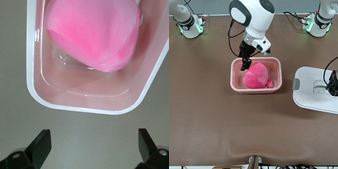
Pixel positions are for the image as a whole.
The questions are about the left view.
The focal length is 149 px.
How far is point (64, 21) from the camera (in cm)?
24.8
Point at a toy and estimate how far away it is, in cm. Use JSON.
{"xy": [92, 27], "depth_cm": 25.4}
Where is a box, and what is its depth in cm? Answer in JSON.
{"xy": [88, 109], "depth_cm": 31.4}
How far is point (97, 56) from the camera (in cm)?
27.8
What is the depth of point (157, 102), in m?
0.539
